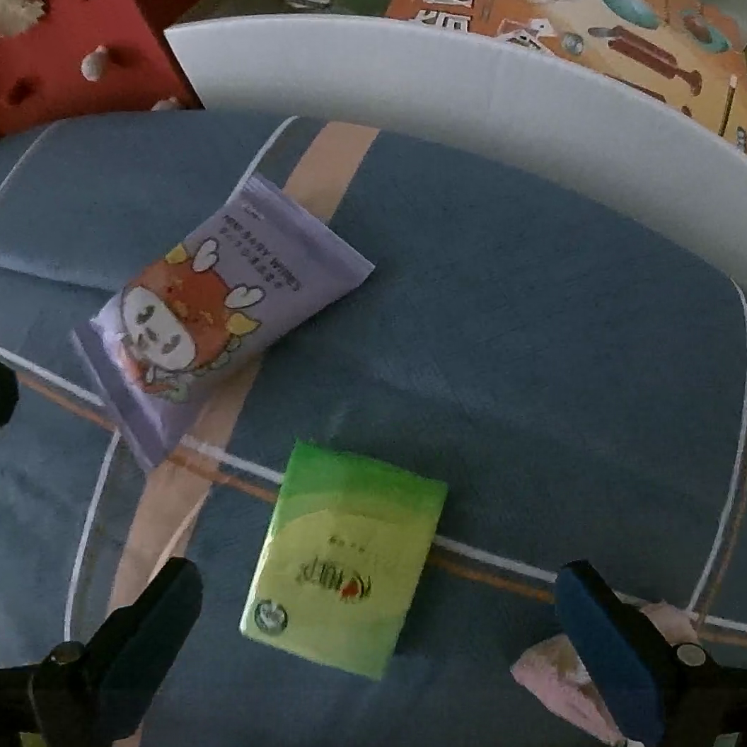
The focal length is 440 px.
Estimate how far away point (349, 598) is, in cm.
11.5
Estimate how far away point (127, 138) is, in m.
0.171
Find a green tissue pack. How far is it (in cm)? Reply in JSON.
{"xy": [346, 559], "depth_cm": 11.6}
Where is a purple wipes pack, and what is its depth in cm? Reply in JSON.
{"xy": [219, 312], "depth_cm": 12.8}
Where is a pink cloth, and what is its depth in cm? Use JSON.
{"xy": [559, 680], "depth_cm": 10.9}
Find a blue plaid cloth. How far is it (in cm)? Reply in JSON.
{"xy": [545, 375], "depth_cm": 14.4}
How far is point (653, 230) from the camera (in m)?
0.155
